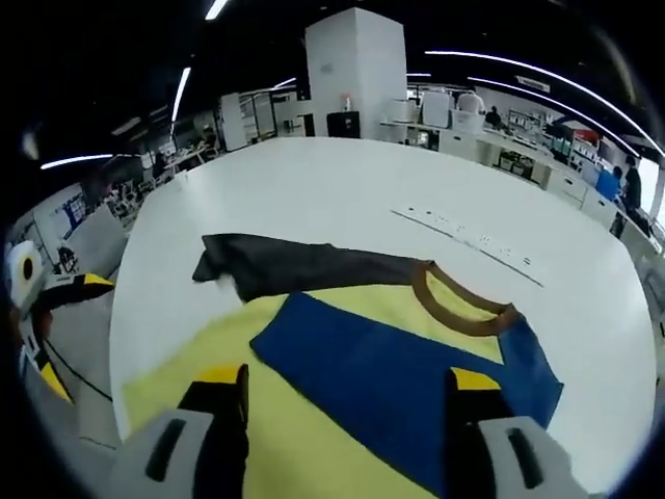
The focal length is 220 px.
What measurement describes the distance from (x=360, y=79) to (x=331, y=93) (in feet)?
1.556

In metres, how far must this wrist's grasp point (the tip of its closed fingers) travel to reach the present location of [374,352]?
0.065

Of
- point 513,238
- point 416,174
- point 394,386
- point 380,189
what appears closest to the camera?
point 394,386

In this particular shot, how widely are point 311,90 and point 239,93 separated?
3.441 m

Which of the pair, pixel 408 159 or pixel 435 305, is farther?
pixel 408 159

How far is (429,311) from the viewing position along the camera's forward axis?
0.714 ft

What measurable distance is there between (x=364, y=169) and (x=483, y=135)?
2.052 metres

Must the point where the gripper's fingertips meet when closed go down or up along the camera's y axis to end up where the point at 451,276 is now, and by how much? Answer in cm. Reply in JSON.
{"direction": "up", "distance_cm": 4.5}

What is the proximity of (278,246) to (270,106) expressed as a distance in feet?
20.916

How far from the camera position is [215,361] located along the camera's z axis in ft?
0.620

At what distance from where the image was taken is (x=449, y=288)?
23.8 centimetres

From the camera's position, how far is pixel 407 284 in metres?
0.249

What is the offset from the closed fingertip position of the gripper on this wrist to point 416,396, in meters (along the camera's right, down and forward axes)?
(0.048, 0.050, 0.023)

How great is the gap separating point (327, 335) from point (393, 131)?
2946 mm

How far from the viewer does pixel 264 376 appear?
178 millimetres

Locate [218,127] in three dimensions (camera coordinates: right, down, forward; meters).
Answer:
(-3.256, -3.674, 4.181)

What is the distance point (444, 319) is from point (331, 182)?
0.442 m

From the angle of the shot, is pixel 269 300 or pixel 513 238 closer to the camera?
pixel 269 300

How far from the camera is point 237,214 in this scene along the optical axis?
443mm

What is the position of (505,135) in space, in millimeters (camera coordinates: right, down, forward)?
(3328, -2715, 2960)

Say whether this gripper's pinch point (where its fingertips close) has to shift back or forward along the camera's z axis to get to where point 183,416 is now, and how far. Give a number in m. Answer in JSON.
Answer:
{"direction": "back", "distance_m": 0.076}

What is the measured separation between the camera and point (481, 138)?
1.501m

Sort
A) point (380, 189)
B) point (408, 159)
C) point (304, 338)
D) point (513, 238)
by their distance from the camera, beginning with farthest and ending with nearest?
1. point (408, 159)
2. point (380, 189)
3. point (513, 238)
4. point (304, 338)

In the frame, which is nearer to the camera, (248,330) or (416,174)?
(248,330)

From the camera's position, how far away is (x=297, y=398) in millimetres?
162

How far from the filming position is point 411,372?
168mm

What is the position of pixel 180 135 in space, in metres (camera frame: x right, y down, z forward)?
(-4.383, -3.557, 3.858)
